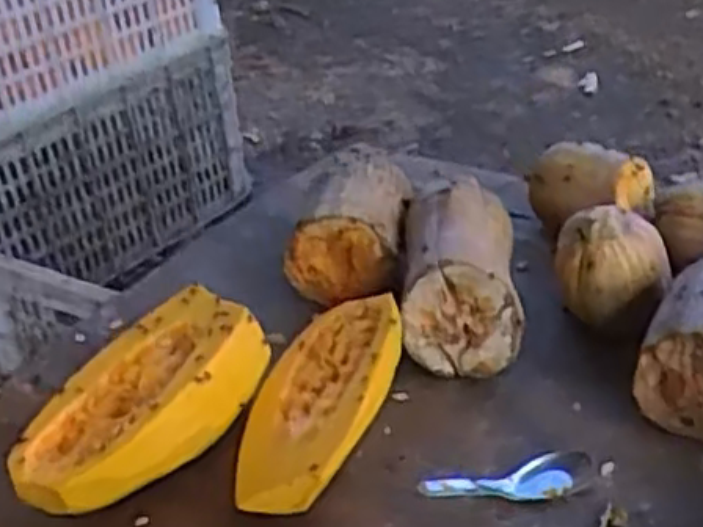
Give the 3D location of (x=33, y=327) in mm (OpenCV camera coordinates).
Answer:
(-363, 73, 1168)

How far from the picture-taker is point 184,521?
0.711 m

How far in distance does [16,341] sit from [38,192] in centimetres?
52.6

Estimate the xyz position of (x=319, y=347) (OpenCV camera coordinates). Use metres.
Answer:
(-0.026, 0.067, 0.807)

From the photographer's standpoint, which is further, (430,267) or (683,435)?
(430,267)

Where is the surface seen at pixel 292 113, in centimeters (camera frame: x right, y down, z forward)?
(-16.6, -42.4, 286.6)

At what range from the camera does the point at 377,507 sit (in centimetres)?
69.0

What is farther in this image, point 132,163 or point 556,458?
point 132,163

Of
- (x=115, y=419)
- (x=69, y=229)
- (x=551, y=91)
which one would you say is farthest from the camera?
(x=551, y=91)

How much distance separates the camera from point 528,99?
2469mm

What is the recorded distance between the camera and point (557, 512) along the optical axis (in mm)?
668

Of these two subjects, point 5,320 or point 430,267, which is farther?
point 5,320

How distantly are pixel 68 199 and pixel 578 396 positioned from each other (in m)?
1.158

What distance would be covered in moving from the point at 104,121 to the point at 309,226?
3.234 ft

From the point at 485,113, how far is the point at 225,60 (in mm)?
711

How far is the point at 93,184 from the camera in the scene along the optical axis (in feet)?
5.758

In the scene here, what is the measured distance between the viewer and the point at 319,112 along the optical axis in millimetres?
2777

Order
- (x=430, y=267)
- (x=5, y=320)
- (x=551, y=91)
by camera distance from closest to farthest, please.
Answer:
1. (x=430, y=267)
2. (x=5, y=320)
3. (x=551, y=91)

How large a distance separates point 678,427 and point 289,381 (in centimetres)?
29.3

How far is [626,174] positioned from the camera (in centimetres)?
94.7

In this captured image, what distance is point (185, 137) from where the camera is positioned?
1.928 m

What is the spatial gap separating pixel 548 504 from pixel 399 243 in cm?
34.1

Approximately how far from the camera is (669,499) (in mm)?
657
